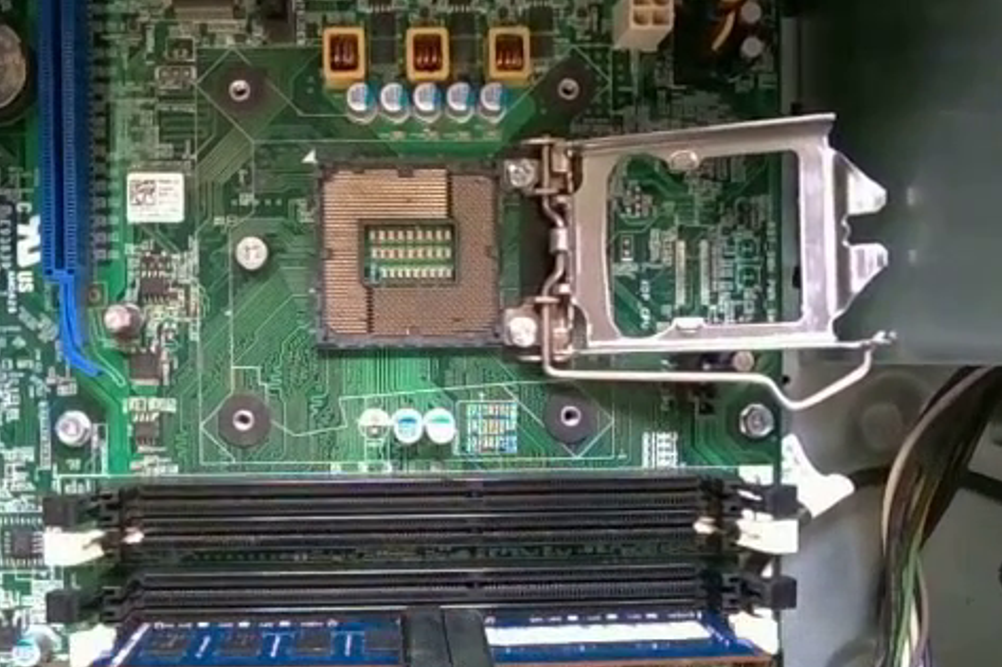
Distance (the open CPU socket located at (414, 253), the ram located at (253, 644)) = 93 mm
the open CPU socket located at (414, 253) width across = 39 mm
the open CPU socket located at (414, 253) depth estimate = 191 mm
